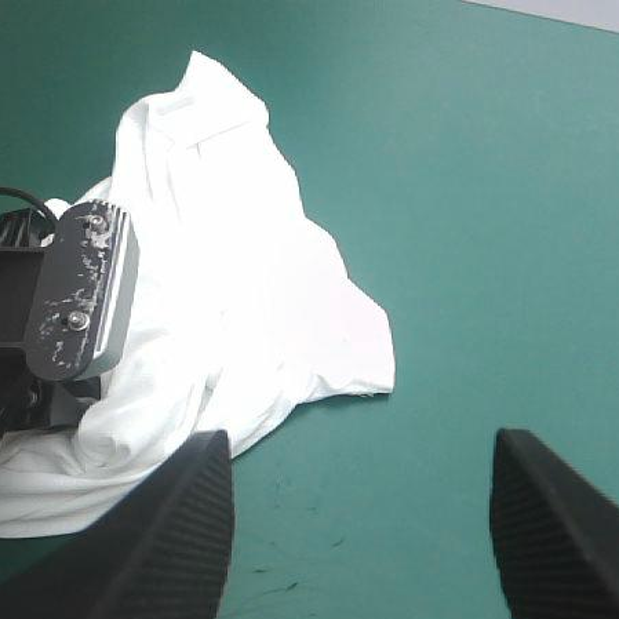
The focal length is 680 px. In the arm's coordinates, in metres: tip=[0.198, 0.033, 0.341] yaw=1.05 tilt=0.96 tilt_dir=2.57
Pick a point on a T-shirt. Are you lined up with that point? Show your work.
T-shirt: pixel (228, 262)
Going straight down, the gripper lands: below the image
Offset right in the image ~ -0.064 m
Offset up in the image ~ 0.236 m
Image right, in the arm's axes = (cos(yaw), sin(yaw)) = (cos(1.05), sin(1.05)) = (0.498, 0.867)
Image up, in the arm's axes = (-sin(yaw), cos(yaw)) = (-0.867, 0.498)
Move = offset right * image right + offset up * image up = -0.064 * (0.498, 0.867) + 0.236 * (-0.867, 0.498) = (-0.236, 0.062) m
Goal = tip + move = (0.198, 0.033) + (-0.236, 0.062) = (-0.038, 0.095) m
Length of the move = sqrt((-0.236)**2 + 0.062**2) = 0.244 m
Lined up (within 0.02 m)? 0.244 >= 0.02, so no
